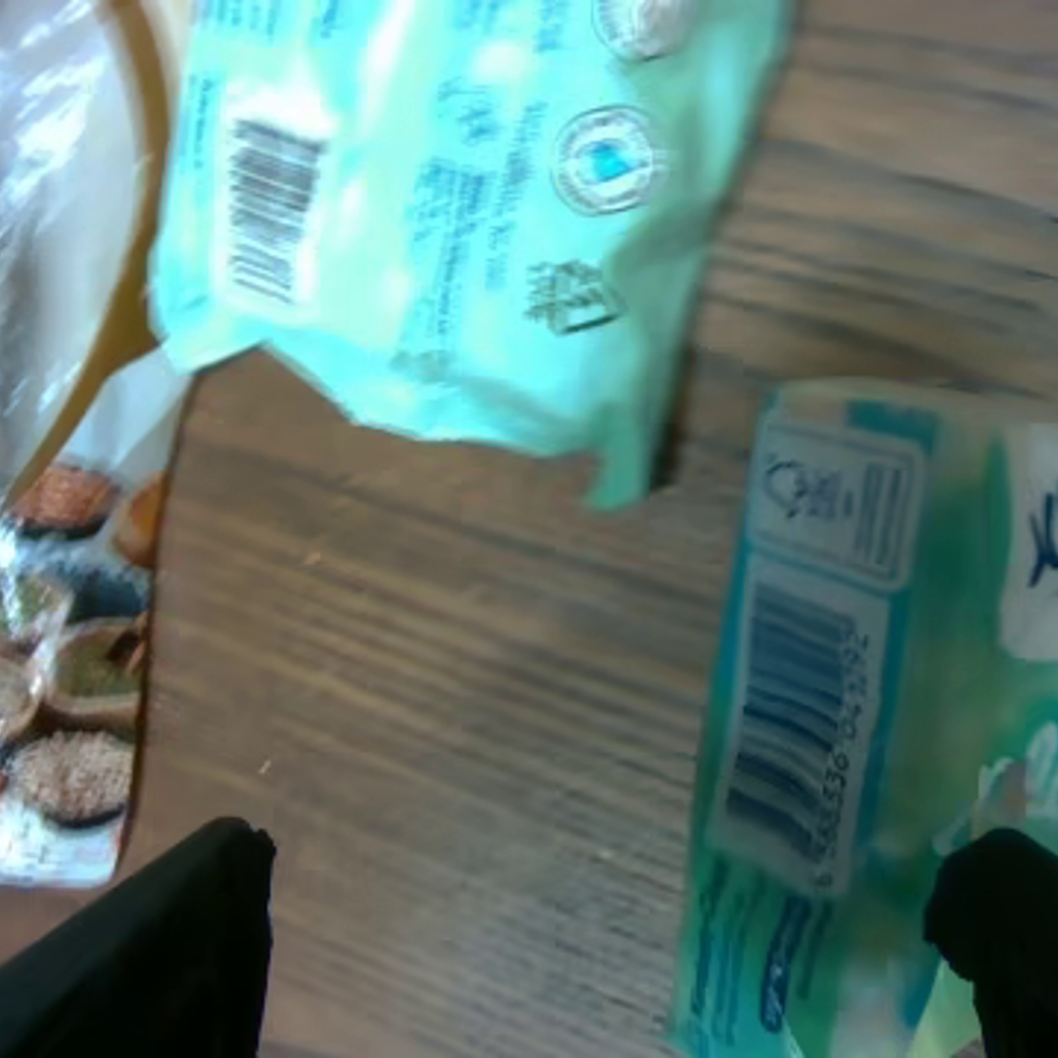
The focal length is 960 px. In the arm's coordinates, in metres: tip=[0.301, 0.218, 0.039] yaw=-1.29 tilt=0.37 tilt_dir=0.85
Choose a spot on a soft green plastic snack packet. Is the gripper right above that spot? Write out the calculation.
Soft green plastic snack packet: at (451, 174)
Going straight down, the gripper lands at: (708, 722)
Error right in the picture ≈ -0.029 m
Error up in the picture ≈ 0.075 m
Picture right, in the arm's axes = (cos(yaw), sin(yaw)) = (cos(-1.29), sin(-1.29)) = (0.277, -0.961)
Picture up, in the arm's axes = (-sin(yaw), cos(yaw)) = (0.961, 0.277)
Move = error right · picture right + error up · picture up = -0.029 · (0.277, -0.961) + 0.075 · (0.961, 0.277) = (0.064, 0.049) m
Target = tip + move = (0.301, 0.218) + (0.064, 0.049) = (0.365, 0.267) m
Length of the move = √(0.064² + 0.049²) = 0.081 m
Lined up (within 0.02 m)? 0.081 ≥ 0.02, so no
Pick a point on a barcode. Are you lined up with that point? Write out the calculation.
Barcode: at (274, 157)
Going straight down, the gripper lands at: (708, 722)
Error right in the picture ≈ -0.054 m
Error up in the picture ≈ 0.079 m
Picture right, in the arm's axes = (cos(yaw), sin(yaw)) = (cos(-1.29), sin(-1.29)) = (0.277, -0.961)
Picture up, in the arm's axes = (-sin(yaw), cos(yaw)) = (0.961, 0.277)
Move = error right · picture right + error up · picture up = -0.054 · (0.277, -0.961) + 0.079 · (0.961, 0.277) = (0.061, 0.074) m
Target = tip + move = (0.301, 0.218) + (0.061, 0.074) = (0.362, 0.292) m
Length of the move = √(0.061² + 0.074²) = 0.096 m
Lined up (within 0.02 m)? 0.096 ≥ 0.02, so no
